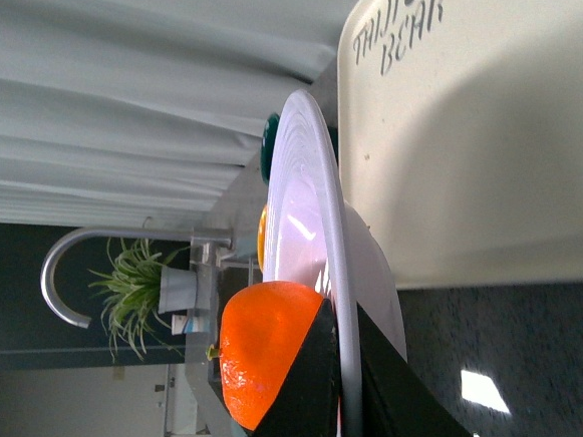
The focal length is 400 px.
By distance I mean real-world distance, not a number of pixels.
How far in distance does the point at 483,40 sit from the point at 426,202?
10.5 centimetres

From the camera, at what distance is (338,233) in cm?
8.7

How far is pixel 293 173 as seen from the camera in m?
0.210

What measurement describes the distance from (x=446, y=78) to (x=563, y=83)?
90 mm

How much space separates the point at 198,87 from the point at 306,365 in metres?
0.504

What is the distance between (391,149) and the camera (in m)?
0.321

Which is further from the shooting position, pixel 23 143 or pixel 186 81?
pixel 23 143

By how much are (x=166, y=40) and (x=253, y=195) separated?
0.362 m

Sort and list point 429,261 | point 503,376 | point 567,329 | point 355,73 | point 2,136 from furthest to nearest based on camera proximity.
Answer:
point 2,136, point 355,73, point 429,261, point 503,376, point 567,329

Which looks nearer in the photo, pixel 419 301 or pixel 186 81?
pixel 419 301

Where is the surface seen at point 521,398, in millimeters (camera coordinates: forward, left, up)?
(196, -115, -90)

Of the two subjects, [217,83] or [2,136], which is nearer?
[217,83]

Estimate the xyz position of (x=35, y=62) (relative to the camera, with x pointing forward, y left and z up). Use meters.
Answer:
(0.462, 0.296, 0.181)

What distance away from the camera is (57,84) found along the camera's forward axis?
0.503 m

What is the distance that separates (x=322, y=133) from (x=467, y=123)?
0.176 meters

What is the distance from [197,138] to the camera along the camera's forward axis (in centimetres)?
71.7

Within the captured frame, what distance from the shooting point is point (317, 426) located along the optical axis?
61mm

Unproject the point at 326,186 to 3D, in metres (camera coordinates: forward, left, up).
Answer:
(0.090, -0.008, 0.007)

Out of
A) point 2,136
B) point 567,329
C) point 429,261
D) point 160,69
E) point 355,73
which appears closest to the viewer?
point 567,329

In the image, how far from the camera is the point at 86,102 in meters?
0.623

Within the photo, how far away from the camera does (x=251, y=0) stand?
0.366m

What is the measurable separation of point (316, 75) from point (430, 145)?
0.971 ft

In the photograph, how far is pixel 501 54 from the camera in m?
0.219
